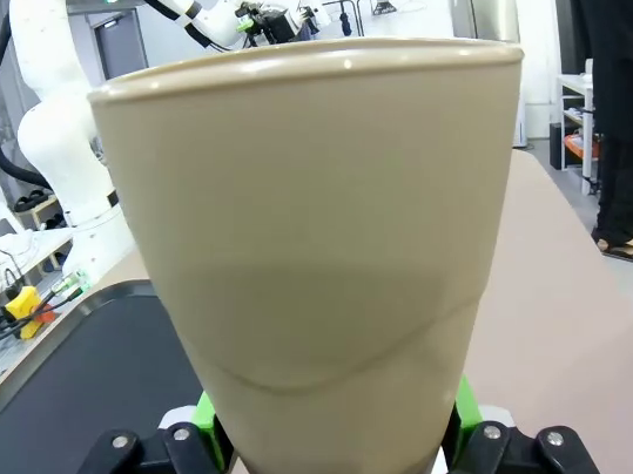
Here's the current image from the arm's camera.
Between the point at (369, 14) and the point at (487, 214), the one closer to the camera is the point at (487, 214).
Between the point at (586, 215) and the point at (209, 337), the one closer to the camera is the point at (209, 337).
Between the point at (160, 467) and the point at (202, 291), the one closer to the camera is the point at (202, 291).
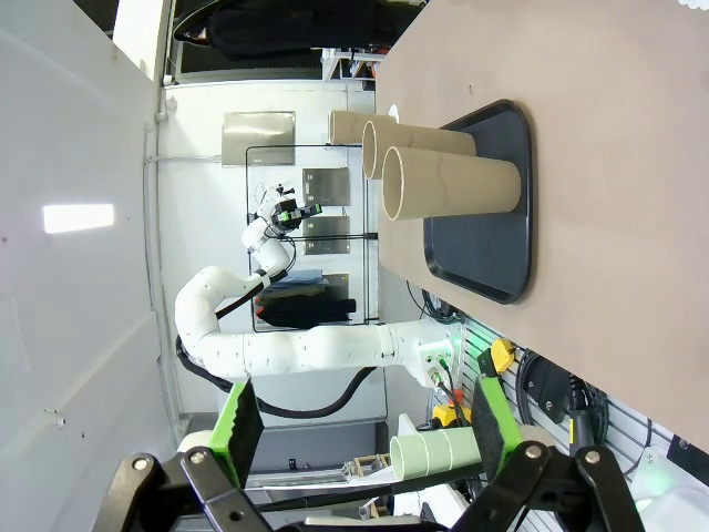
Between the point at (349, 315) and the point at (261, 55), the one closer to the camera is the point at (261, 55).
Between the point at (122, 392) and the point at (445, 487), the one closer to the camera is the point at (445, 487).
